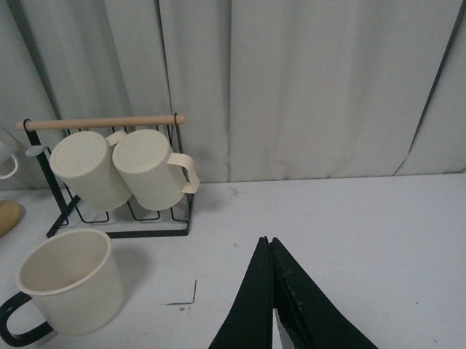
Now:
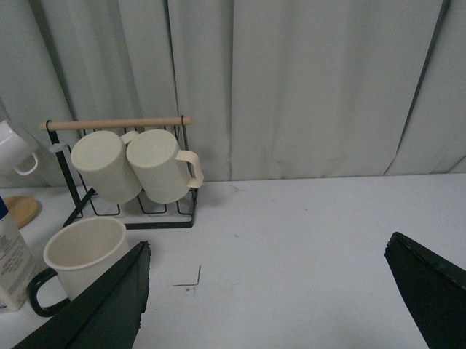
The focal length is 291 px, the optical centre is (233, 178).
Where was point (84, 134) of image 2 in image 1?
[68, 134]
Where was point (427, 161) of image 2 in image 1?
[441, 161]
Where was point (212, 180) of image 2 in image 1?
[209, 182]
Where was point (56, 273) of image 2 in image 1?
[30, 298]
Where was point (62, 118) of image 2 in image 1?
[44, 116]
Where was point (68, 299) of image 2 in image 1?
[46, 323]
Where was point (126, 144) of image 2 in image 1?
[112, 146]
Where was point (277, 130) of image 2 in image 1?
[280, 128]
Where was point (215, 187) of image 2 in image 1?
[212, 189]
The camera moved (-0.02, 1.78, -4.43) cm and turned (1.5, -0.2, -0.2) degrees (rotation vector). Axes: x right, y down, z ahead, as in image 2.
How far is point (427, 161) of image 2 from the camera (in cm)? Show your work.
Match in image 1: (441, 161)
Lens distortion: small
Corrected for the turn = (441, 161) rotated by (-1.5, 0.2, 0.2) degrees = (442, 169)
Disparity in x = 442 - 427 = 15 px
Pixels from centre = 442 - 233 = 209 px
Depth = (focal length · move right - pixels from centre · move ahead) / disparity = (291 · (-0.02) - 209 · (-4.43)) / 15 = (-5.82 - (-925.87)) / 15 = 920.05 / 15 = 61.3 cm
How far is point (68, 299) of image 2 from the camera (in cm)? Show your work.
Match in image 1: (46, 323)
Lens distortion: small
Corrected for the turn = (46, 323) rotated by (-1.5, 0.2, 0.2) degrees = (44, 332)
Disparity in y = 332 - 299 = 33 px
Pixels from centre = 332 - 178 = 154 px
Depth = (focal length · move down - pixels from centre · move ahead) / disparity = (291 · 1.78 - 154 · (-4.43)) / 33 = (517.98 - (-682.22)) / 33 = 1200.2 / 33 = 36.4 cm
